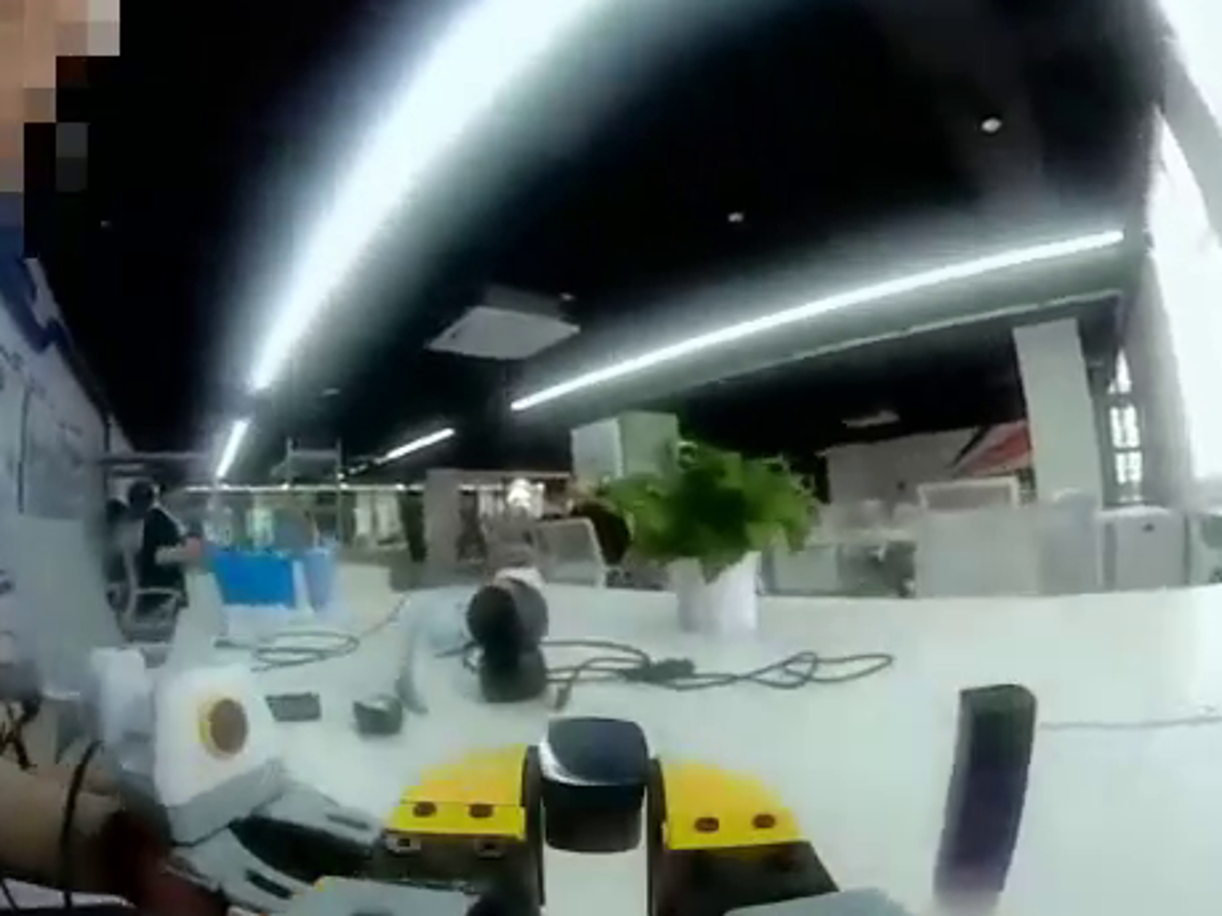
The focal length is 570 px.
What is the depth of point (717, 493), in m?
0.871
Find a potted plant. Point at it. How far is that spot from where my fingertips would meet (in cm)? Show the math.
Where the fingertips would meet: at (664, 716), depth ≈ 12.8 cm
Potted plant: at (706, 512), depth ≈ 87.2 cm
Ahead = object depth - fingertip depth = 87.2 - 12.8 = 74.4 cm
Right of the fingertips ≈ 12.8 cm
Down from the fingertips ≈ -1.3 cm
Distance = √(ahead² + right² + down²) = √(74.4² + 12.8² + (-1.3)²) = 75.5 cm
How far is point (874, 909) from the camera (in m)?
0.048
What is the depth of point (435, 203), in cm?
265.4
